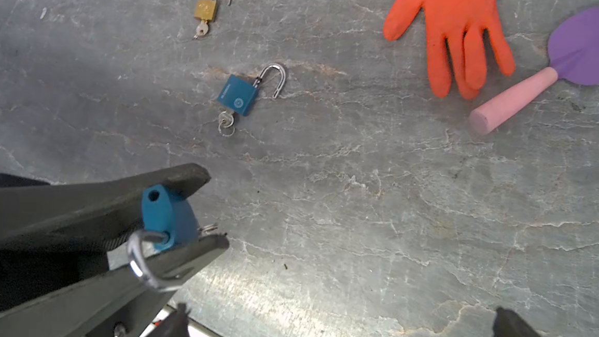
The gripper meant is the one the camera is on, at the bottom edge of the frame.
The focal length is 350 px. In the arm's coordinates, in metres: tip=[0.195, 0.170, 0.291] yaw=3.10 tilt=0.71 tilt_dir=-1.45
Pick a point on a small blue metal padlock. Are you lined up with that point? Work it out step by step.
Small blue metal padlock: at (164, 215)
Going straight down, the gripper lands at: (373, 246)
Gap right in the picture ~ -0.073 m
Gap up in the picture ~ 0.029 m
Picture right, in the arm's axes = (cos(yaw), sin(yaw)) = (cos(3.10), sin(3.10)) = (-0.999, 0.042)
Picture up, in the arm's axes = (-sin(yaw), cos(yaw)) = (-0.042, -0.999)
Move = gap right * picture right + gap up * picture up = -0.073 * (-0.999, 0.042) + 0.029 * (-0.042, -0.999) = (0.072, -0.032) m
New position = tip + move = (0.195, 0.170) + (0.072, -0.032) = (0.267, 0.138) m
Distance to move = sqrt(0.072**2 + (-0.032)**2) = 0.079 m
Lined up (within 0.02 m)? 0.079 >= 0.02, so no
